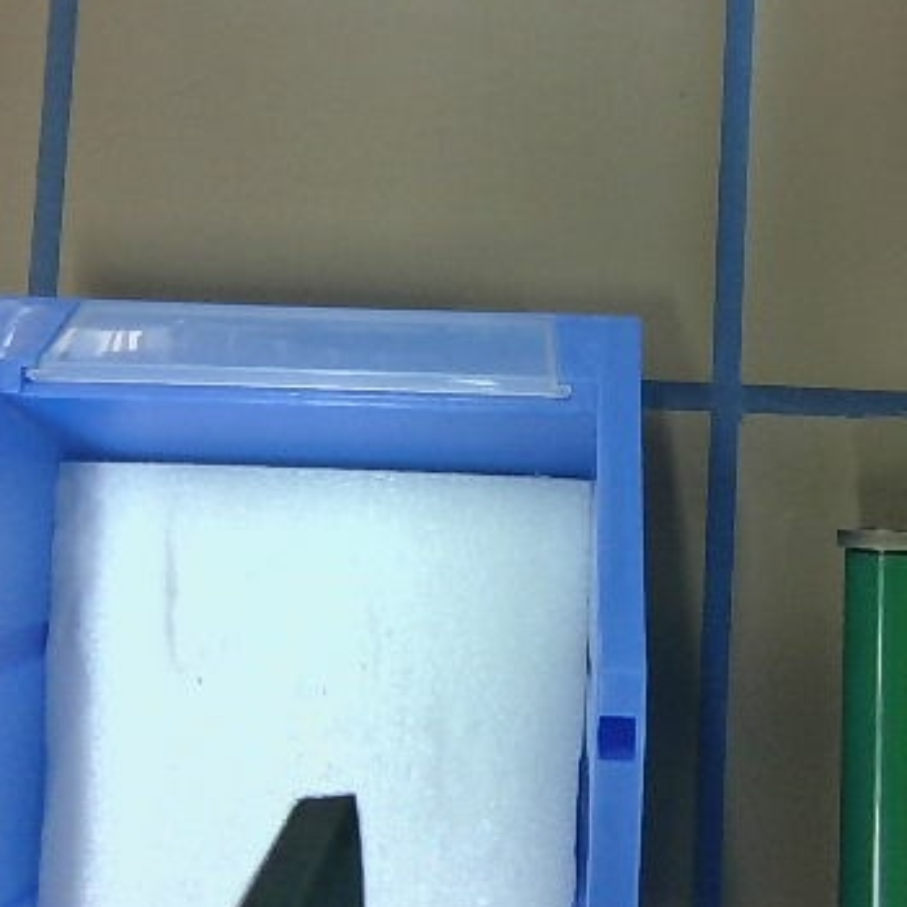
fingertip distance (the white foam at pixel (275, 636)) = 0.256 meters
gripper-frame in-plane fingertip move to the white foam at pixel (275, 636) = 0.126 meters left, then 0.047 meters down
